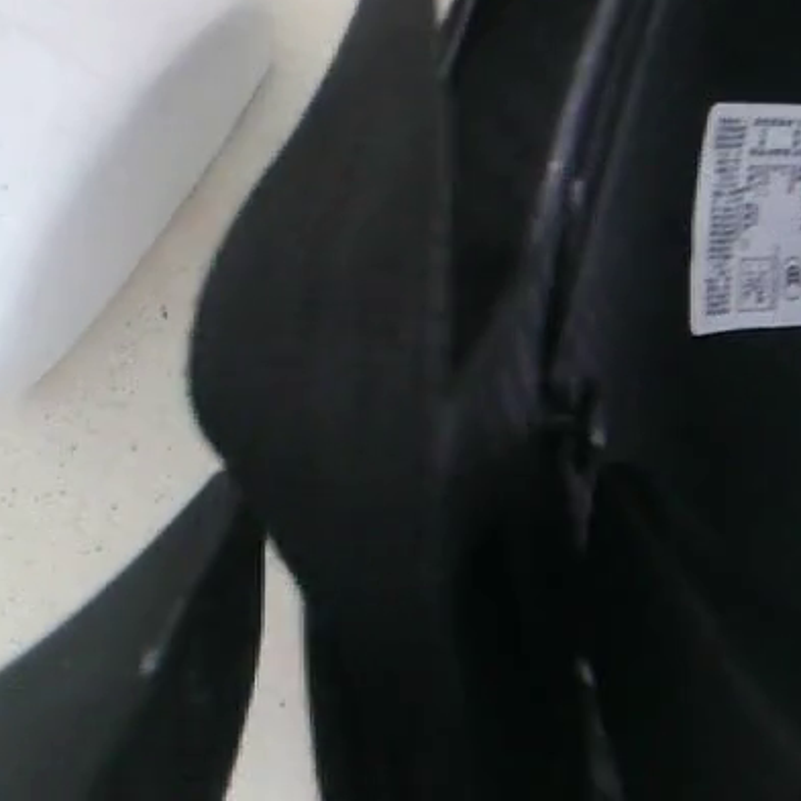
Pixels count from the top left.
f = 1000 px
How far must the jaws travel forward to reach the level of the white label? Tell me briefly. Close to 70 mm.
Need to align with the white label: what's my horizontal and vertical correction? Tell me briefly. 60 mm to the right and 11 mm up should do it.
